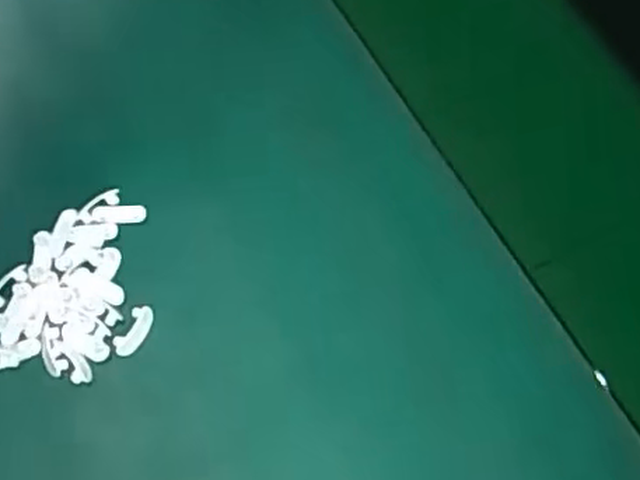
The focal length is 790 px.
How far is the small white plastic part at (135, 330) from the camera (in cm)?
40.1
